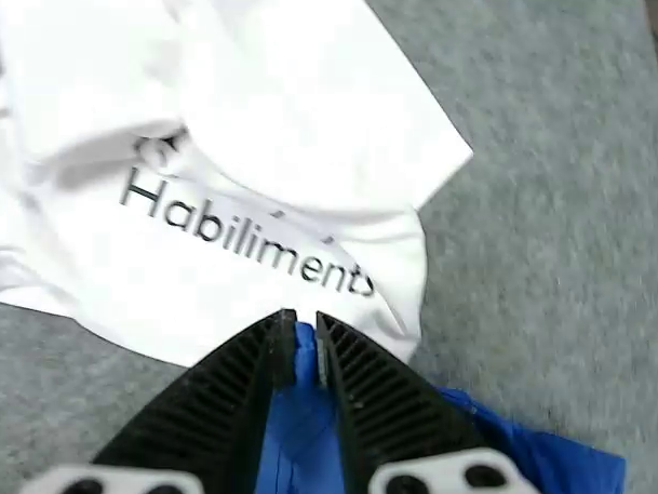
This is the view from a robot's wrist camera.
> How far is pixel (551,251) from me, looking through this camera? [cm]
31.0 cm.
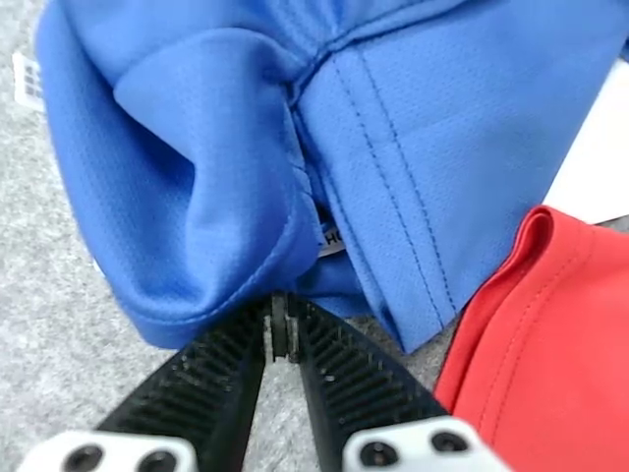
> How far is pixel (202,103) from me, looking through this camera? [cm]
8.3 cm.
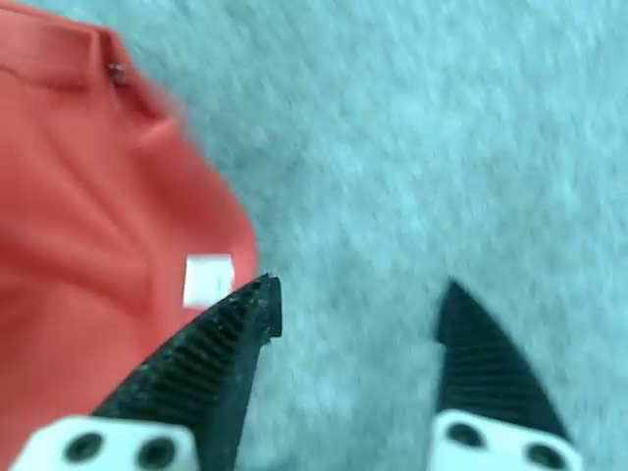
> How far is the white label near (208,280) from me, looking through this camera? [cm]
16.0 cm.
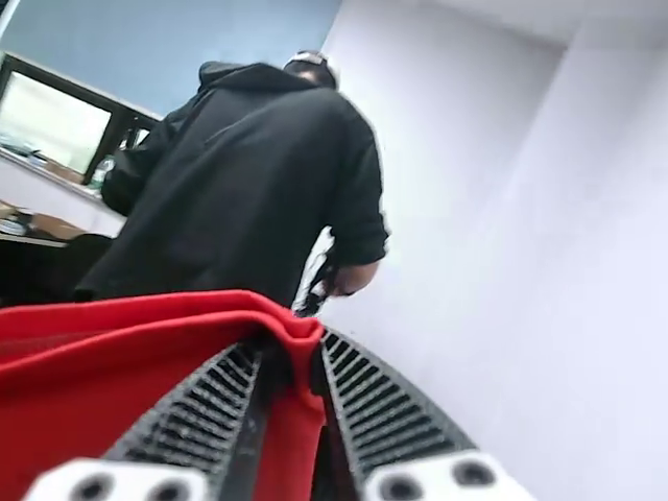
> How far is pixel (68,114) from me, looking through this camera? [cm]
216.3 cm.
